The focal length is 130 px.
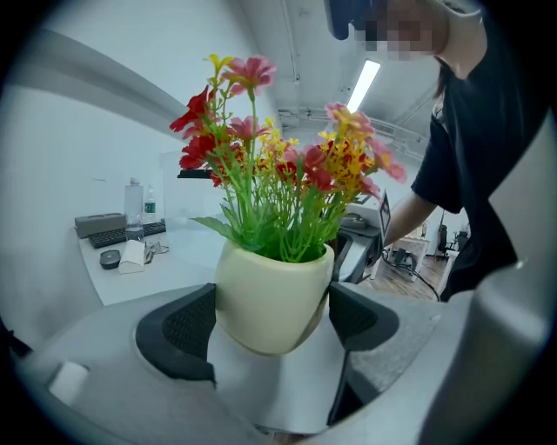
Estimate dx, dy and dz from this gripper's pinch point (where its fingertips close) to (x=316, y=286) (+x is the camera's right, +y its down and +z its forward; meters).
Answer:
(0.017, -0.014, -0.039)

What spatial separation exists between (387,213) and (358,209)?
60mm

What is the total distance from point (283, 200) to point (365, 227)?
0.157 metres

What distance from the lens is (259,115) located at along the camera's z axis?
1.631 metres

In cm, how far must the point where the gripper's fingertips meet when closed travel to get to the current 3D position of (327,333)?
17.7

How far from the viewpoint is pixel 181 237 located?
1.057ft

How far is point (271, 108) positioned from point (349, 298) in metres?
2.887

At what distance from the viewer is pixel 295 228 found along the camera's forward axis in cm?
8.0

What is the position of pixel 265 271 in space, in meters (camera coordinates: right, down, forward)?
(-0.004, 0.026, 0.064)

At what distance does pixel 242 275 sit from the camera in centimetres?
6.8

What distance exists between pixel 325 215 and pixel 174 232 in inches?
15.72

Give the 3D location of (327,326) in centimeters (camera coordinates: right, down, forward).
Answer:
(9.6, 19.4, 19.1)

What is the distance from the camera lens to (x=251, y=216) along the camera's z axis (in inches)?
3.24

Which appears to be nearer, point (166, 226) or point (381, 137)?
point (166, 226)

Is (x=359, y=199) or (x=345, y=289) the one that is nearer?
(x=345, y=289)

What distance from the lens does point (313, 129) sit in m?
3.035

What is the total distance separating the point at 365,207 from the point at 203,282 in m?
0.342

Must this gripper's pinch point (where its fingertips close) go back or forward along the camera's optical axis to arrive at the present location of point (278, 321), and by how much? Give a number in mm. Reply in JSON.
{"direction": "back", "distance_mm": 46}

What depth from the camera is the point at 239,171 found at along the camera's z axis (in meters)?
0.092

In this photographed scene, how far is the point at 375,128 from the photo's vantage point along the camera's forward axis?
2.174 m

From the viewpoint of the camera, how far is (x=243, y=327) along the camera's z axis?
0.068 meters

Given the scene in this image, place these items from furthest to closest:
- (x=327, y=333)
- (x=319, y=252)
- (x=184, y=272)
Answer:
(x=184, y=272) > (x=327, y=333) > (x=319, y=252)

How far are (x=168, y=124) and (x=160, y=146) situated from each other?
0.166 m

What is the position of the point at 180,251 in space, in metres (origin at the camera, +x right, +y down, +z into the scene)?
(-0.275, 0.094, 0.332)

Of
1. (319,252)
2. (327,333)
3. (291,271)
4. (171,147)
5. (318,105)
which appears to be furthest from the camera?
(318,105)

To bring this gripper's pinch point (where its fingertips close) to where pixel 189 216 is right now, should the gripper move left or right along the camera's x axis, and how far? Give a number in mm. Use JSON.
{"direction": "left", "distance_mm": 227}

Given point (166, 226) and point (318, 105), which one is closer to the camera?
point (166, 226)
